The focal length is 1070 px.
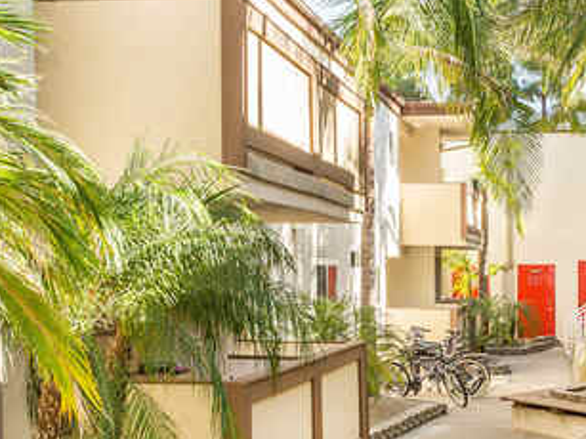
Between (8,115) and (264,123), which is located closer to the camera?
(8,115)

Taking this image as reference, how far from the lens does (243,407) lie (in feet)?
27.8

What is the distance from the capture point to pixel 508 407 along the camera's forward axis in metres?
20.2

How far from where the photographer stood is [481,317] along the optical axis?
31445 mm

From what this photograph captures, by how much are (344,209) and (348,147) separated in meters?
1.06

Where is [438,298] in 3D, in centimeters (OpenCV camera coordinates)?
(423, 231, 3091)

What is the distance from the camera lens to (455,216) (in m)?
27.9

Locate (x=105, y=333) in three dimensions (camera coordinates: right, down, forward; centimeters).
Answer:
(-147, 90, 848)

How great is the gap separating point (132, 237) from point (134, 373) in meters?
1.78

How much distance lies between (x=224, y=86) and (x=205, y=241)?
7.11 feet

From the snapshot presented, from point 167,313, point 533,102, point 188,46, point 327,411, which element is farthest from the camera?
point 533,102

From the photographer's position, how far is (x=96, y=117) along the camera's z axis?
935cm

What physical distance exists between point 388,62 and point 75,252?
1586 cm

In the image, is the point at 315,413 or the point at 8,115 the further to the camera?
the point at 315,413

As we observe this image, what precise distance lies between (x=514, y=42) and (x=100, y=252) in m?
16.7

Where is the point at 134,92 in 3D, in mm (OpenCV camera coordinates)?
(-1334, -1067, 9215)

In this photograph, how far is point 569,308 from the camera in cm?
3614

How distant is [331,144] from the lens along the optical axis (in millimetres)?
12722

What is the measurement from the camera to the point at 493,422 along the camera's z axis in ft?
59.3

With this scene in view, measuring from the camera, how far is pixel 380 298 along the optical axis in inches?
1012

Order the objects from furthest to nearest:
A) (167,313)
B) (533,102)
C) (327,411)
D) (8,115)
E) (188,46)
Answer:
(533,102) > (327,411) > (188,46) > (167,313) > (8,115)

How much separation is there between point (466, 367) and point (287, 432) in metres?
12.0

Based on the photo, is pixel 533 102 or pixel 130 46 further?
pixel 533 102
